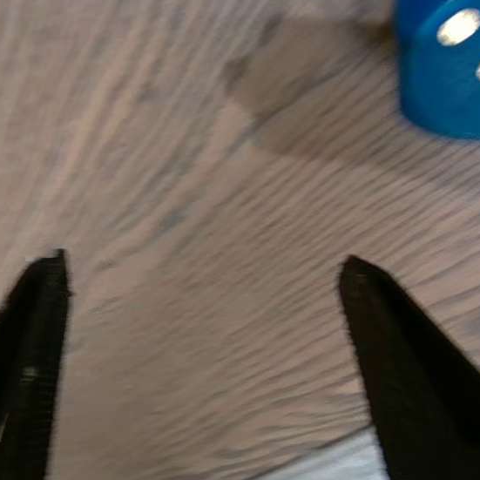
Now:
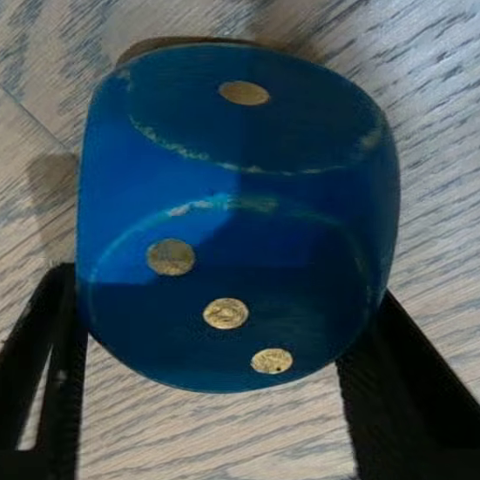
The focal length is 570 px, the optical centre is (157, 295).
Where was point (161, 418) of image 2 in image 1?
[429, 254]
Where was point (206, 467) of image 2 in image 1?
[473, 305]
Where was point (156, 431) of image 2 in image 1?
[425, 269]
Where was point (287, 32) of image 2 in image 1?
out of view
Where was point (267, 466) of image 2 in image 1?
out of view
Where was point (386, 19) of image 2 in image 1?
out of view
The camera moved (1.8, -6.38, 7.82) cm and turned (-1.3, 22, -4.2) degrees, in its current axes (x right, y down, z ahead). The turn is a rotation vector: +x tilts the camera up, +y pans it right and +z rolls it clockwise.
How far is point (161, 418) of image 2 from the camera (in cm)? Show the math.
Same point in image 1: (429, 254)
Lens distortion: small
Without the rotation = (429, 254) rotated by (1.3, -22, 4.2) degrees = (195, 256)
Disparity in y = 256 - 418 = -162 px
Pixels from centre = 256 - 295 = -39 px
Depth = (focal length * move down - pixels from centre * move ahead) / disparity = (570 * (-6.38) - (-39) * 7.82) / (-162) = (-3636.6 - (-304.98)) / (-162) = -3331.62 / (-162) = 20.6 cm
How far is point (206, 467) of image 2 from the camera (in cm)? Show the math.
Same point in image 1: (473, 305)
Lens distortion: small
Without the rotation = (473, 305) rotated by (1.3, -22, 4.2) degrees = (226, 304)
Disparity in y = 304 - 467 = -163 px
Pixels from centre = 304 - 295 = 9 px
Depth = (focal length * move down - pixels from centre * move ahead) / disparity = (570 * (-6.38) - 9 * 7.82) / (-163) = (-3636.6 - 70.38) / (-163) = -3706.98 / (-163) = 22.7 cm
